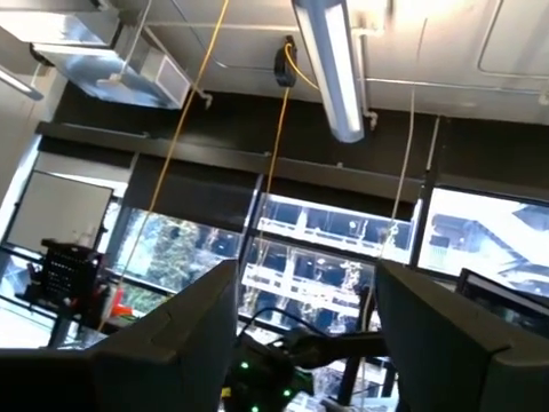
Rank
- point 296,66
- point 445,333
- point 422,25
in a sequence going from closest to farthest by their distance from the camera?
point 445,333, point 422,25, point 296,66

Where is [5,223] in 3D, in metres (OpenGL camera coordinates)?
(-2.918, -0.192, -3.939)

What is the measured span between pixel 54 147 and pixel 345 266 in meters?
3.566

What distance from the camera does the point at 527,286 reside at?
2.913 meters

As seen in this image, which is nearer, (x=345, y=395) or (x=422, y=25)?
(x=345, y=395)

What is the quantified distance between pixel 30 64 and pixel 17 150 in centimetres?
95.1

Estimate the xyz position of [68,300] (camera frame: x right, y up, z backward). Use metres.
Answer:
(-1.239, -0.566, -2.187)

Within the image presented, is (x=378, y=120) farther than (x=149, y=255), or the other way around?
(x=149, y=255)

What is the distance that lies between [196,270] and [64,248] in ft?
4.972

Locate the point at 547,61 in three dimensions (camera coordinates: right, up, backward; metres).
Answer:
(1.762, 0.935, -2.391)

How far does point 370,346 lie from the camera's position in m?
0.630

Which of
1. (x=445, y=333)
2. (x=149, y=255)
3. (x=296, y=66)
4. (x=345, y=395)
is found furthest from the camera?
(x=149, y=255)

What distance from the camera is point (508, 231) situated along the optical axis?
119.03 inches

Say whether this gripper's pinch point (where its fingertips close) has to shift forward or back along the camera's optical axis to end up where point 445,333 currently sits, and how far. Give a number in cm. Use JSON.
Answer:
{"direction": "back", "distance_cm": 4.0}

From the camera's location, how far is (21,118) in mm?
4156

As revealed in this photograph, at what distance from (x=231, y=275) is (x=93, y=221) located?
12.934ft

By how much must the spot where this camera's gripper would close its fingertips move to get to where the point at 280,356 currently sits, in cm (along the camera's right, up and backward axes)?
(0.1, -21.4, -46.3)

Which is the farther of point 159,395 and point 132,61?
point 132,61

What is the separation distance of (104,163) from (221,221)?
1.541 m

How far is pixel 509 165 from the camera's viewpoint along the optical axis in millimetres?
3006

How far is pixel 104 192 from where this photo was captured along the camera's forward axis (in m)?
3.630

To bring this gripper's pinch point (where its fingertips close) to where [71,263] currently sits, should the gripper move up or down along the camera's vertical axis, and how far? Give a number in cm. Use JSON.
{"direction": "down", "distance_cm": 33.6}

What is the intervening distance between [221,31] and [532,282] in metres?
3.185

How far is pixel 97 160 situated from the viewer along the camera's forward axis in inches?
160.71

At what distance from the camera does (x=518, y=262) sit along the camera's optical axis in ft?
9.719

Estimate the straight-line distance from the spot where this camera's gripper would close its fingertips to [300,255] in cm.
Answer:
337.7

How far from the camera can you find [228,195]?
144.42 inches
